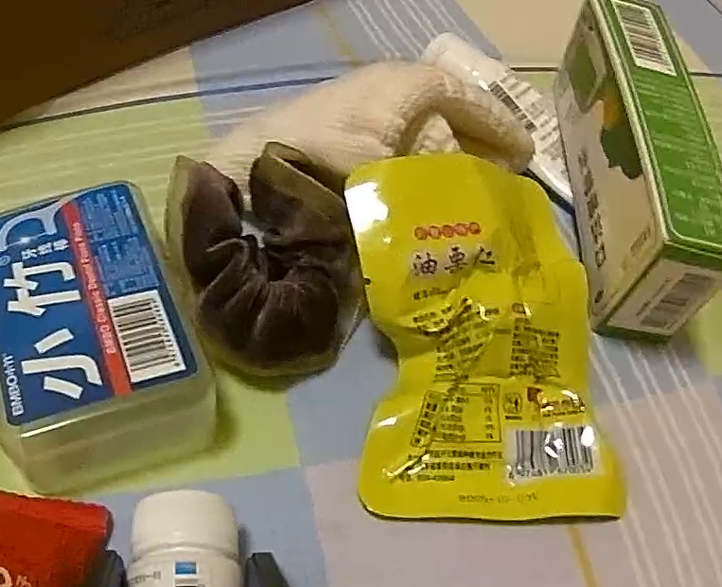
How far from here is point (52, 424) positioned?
15.1 cm

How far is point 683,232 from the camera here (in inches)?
7.23

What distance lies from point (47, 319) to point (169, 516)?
0.063 metres

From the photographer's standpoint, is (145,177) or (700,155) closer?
(700,155)

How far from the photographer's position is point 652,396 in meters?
0.216

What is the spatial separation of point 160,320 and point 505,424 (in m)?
0.098

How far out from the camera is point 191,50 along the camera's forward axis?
30.5 centimetres

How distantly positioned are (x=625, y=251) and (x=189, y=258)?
0.424 feet

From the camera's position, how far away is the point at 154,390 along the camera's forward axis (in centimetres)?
16.0

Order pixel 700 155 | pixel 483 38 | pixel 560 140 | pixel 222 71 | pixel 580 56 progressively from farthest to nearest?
pixel 483 38 > pixel 222 71 > pixel 560 140 > pixel 580 56 > pixel 700 155

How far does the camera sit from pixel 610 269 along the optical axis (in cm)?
21.6

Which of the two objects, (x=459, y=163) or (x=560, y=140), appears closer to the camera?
(x=459, y=163)

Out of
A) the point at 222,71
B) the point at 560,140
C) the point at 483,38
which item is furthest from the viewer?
the point at 483,38

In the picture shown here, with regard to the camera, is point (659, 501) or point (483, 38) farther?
point (483, 38)

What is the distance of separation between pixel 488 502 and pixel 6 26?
236 millimetres

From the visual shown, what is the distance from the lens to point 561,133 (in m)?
0.276

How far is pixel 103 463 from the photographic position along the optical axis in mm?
167

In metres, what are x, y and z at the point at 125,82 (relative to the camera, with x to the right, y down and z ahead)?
(-0.098, -0.094, 0.286)

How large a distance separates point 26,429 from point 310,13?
260 mm

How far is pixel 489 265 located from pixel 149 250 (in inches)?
3.76

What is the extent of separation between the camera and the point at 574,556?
178 millimetres

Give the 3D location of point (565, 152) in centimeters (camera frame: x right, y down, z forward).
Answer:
(8.3, -5.6, 27.0)

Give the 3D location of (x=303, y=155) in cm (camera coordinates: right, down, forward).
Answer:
(-1.6, -4.0, 20.4)
